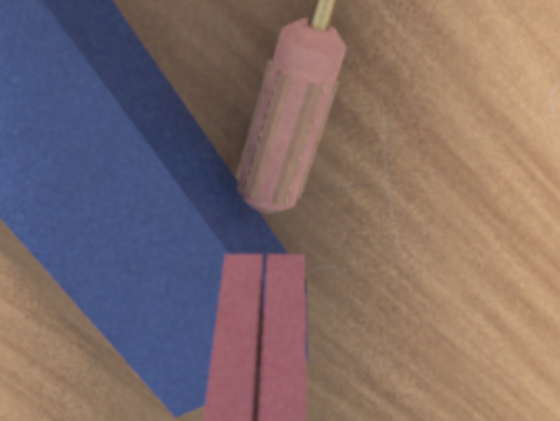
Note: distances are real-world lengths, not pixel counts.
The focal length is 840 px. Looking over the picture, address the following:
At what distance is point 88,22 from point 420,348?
131 millimetres

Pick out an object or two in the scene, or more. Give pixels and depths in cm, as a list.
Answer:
- screwdriver (304, 73): 17.9 cm
- block (88, 161): 17.3 cm

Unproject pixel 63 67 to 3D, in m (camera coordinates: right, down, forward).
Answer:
(-0.042, -0.028, 0.162)

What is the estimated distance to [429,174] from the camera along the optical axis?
0.686 ft

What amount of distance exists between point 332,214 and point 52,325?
0.086 meters

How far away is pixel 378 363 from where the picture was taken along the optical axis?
243 mm

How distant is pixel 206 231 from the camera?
181mm

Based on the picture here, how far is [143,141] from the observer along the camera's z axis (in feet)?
0.557

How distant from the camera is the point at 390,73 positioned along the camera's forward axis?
19.5 centimetres

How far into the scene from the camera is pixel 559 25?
18.8 cm

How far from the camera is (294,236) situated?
220 millimetres

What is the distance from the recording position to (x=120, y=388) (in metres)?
0.249

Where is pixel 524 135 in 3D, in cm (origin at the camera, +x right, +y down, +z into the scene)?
(6.0, -1.8, 20.3)
